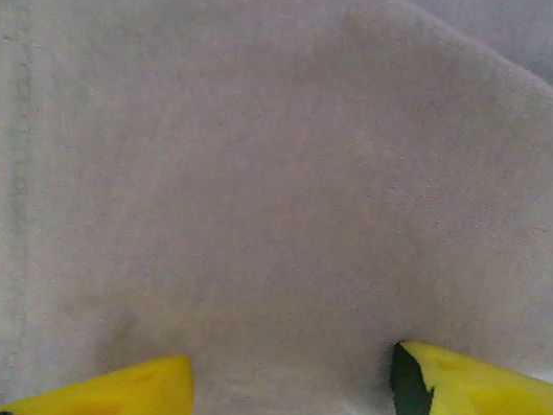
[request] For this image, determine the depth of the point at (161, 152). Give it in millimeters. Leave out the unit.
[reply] 86
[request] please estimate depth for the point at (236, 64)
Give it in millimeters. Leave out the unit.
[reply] 79
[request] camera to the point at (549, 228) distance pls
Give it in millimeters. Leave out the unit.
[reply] 78
